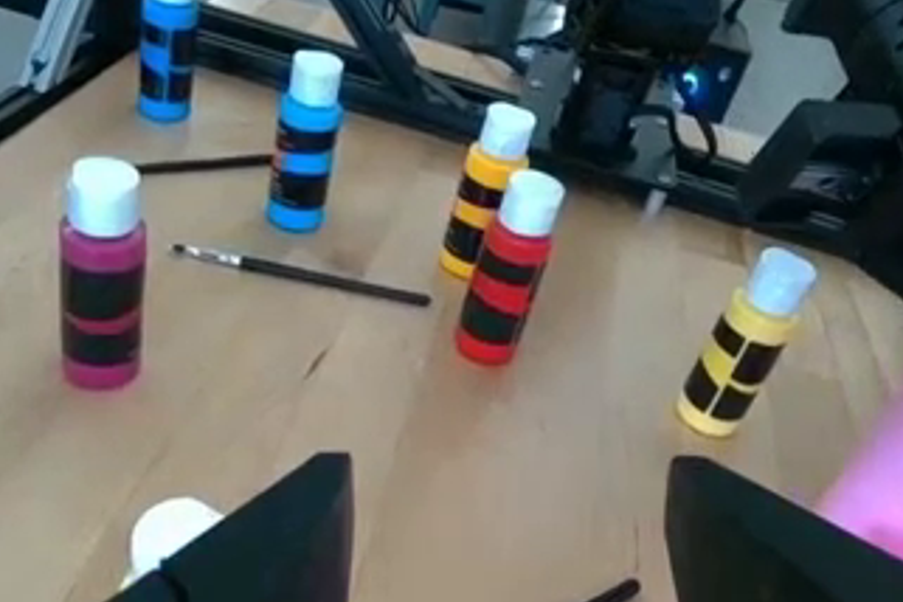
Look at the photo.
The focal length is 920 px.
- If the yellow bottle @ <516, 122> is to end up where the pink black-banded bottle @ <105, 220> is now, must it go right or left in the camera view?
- Left
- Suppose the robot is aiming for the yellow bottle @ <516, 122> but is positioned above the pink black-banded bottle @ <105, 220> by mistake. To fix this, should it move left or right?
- Right
